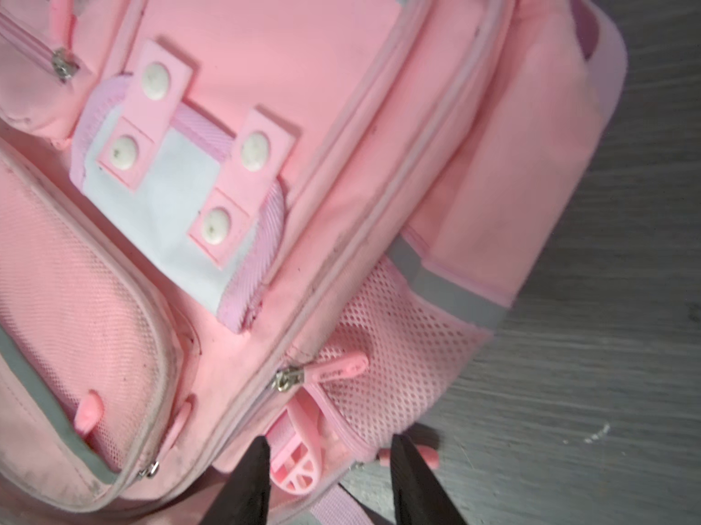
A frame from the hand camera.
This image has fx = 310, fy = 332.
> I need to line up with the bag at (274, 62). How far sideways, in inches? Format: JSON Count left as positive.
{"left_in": 0.8}
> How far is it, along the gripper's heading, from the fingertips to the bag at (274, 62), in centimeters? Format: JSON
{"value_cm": 7.1}
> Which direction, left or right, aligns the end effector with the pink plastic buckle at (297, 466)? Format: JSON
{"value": "left"}
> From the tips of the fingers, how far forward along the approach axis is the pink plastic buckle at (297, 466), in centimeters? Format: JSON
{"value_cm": 2.3}
